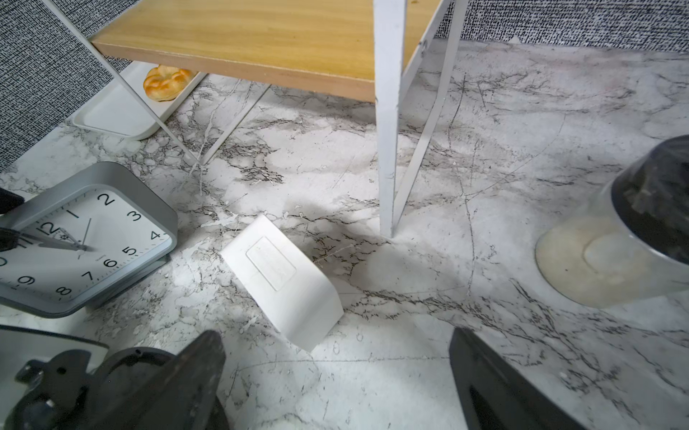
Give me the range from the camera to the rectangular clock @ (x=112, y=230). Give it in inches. Looks like 8.9in.
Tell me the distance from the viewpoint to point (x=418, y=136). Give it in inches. 12.0in or so.
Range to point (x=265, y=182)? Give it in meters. It's 0.317m away.
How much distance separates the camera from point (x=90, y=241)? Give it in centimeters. 22.2cm, roughly.
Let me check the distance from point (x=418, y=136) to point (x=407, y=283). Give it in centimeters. About 17.5cm apart.
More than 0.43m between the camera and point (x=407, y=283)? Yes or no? No
